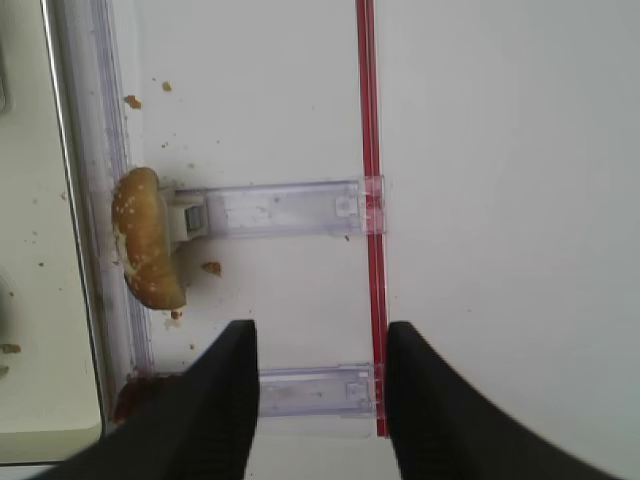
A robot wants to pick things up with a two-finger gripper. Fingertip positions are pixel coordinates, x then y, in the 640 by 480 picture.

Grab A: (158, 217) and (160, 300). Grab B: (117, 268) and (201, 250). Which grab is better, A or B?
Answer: B

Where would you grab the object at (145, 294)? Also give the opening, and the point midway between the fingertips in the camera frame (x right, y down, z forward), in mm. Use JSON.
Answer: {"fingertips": [[108, 243], [199, 232]], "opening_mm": 52, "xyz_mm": [-95, 7, 277]}

